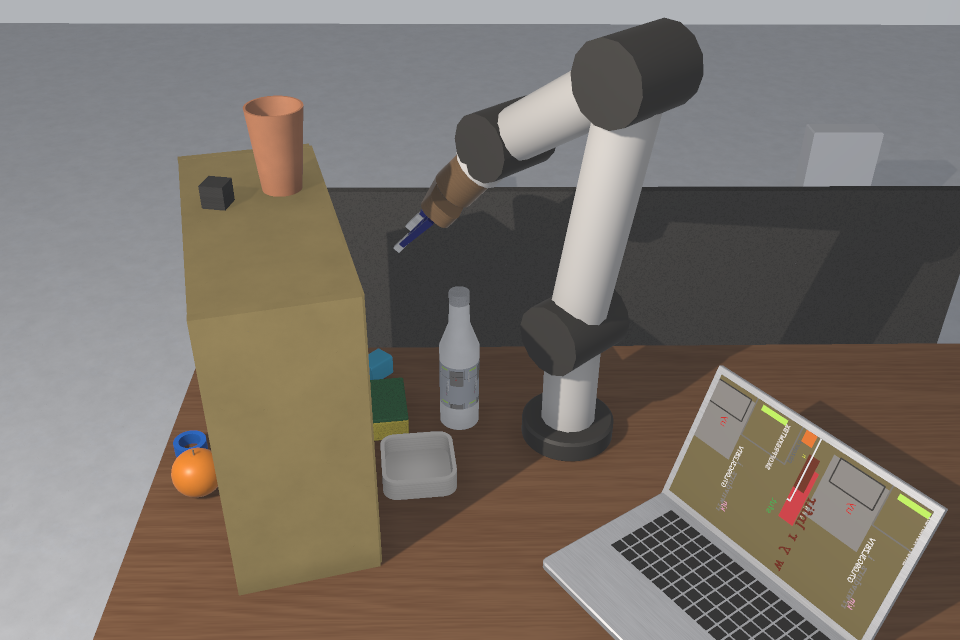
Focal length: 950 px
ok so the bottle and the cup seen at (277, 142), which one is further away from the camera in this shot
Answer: The bottle
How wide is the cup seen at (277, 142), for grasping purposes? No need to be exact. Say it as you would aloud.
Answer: Six centimetres
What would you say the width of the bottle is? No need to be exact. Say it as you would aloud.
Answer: Six centimetres
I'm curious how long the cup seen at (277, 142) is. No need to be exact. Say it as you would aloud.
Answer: Twelve centimetres
